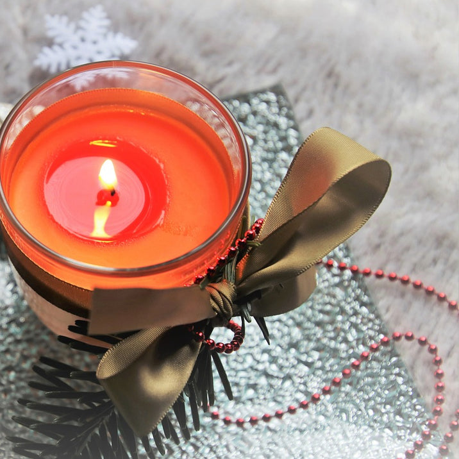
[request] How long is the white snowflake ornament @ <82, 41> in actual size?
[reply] 38 millimetres
